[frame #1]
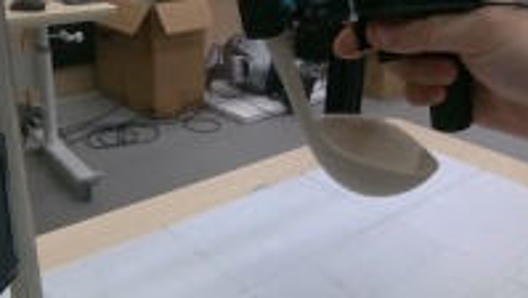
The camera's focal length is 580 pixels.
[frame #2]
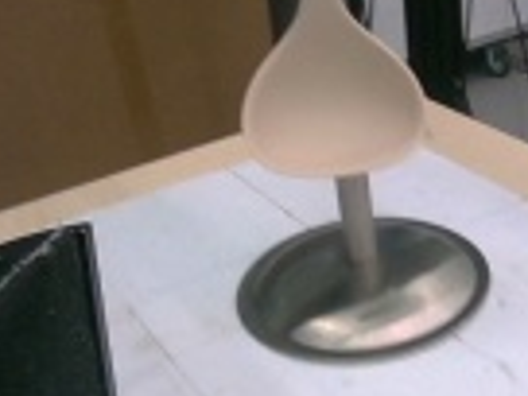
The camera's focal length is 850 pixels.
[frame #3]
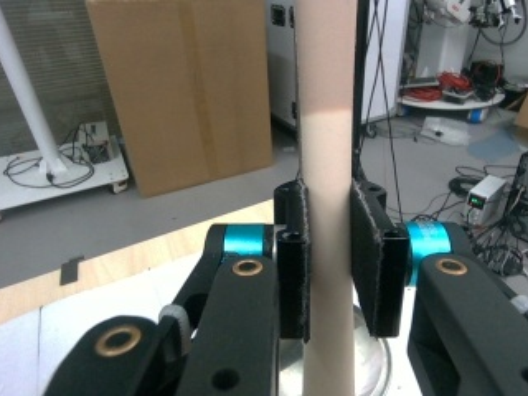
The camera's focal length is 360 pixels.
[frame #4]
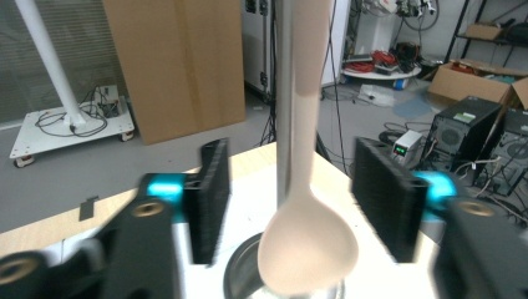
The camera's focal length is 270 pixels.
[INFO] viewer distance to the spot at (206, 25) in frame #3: 5 ft
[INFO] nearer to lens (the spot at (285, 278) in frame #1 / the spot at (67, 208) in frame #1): the spot at (285, 278) in frame #1
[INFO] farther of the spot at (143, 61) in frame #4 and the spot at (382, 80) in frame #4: the spot at (382, 80) in frame #4
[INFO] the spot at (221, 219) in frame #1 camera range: 2 ft
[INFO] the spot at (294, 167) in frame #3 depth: 7 ft
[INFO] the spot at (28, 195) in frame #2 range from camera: 7 ft
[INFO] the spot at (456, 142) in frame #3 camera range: 7 ft
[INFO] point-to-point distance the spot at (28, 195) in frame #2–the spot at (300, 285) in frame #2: 5 ft
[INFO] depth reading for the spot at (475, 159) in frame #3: 7 ft
